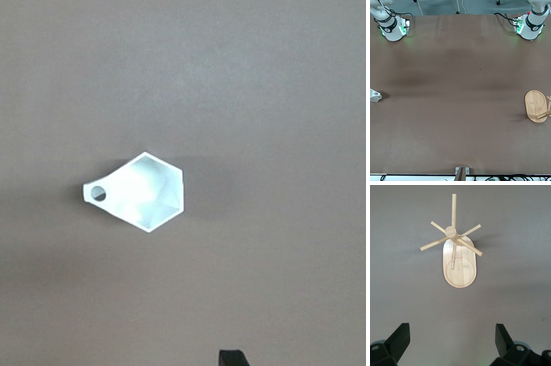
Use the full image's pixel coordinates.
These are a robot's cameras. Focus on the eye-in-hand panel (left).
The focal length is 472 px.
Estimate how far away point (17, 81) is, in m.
0.58
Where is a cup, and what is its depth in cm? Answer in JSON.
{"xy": [142, 191], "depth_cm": 56.3}
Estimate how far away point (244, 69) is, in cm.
57.9
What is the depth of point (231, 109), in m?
0.59
